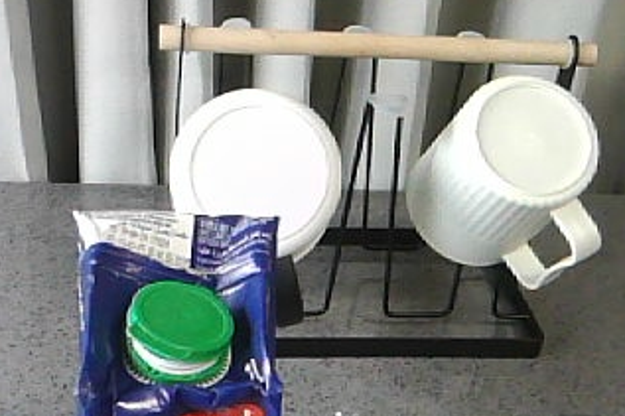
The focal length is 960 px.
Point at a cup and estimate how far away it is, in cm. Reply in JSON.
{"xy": [503, 174], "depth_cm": 49.0}
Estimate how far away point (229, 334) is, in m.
0.275
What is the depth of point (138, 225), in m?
0.300
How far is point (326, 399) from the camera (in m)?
0.536
